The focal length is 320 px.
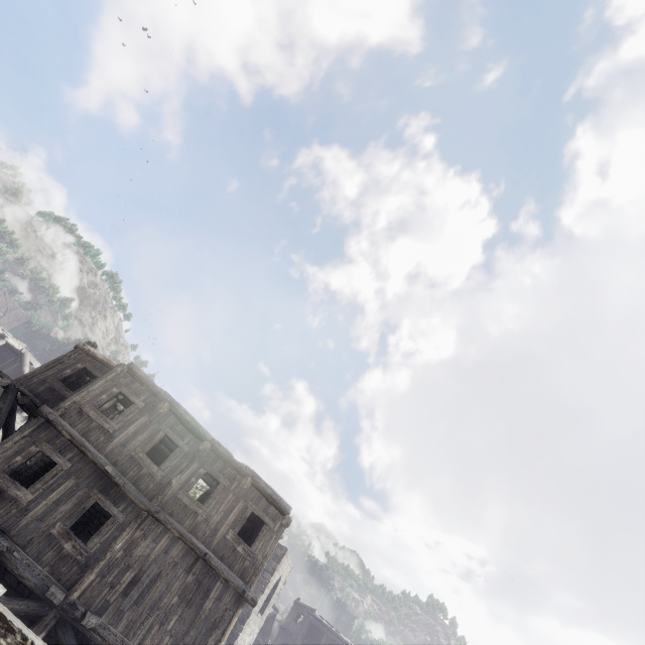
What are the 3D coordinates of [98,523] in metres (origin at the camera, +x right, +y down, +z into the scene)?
(-10.62, 9.52, 15.27)

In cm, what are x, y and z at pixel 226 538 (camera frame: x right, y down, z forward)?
(-348, 782, 1167)

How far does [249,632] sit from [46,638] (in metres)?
21.3

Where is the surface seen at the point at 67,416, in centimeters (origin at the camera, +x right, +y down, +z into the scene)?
(-869, 320, 1097)

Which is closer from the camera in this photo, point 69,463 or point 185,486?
point 69,463

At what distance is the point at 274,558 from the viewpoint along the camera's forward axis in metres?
26.6

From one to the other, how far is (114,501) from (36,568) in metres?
2.21

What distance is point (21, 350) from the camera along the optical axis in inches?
1102

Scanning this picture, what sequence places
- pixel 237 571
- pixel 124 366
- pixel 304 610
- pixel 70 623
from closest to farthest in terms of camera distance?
pixel 70 623 < pixel 237 571 < pixel 124 366 < pixel 304 610

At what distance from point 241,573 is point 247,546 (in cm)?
81

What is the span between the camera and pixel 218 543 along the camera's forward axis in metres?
11.5

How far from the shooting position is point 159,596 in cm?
1009

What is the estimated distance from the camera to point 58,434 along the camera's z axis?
419 inches

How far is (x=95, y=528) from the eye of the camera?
15.2 metres

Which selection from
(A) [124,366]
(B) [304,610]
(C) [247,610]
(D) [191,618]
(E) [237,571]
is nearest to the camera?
(D) [191,618]

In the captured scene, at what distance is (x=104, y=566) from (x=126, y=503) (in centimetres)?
169

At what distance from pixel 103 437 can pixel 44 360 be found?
9051cm

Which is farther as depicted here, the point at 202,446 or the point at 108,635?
the point at 202,446

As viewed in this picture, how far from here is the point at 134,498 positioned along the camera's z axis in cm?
1079

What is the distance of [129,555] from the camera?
10.2 meters

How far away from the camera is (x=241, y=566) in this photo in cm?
1153

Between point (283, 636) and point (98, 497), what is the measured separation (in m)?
37.7

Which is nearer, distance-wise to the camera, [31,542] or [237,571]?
[31,542]
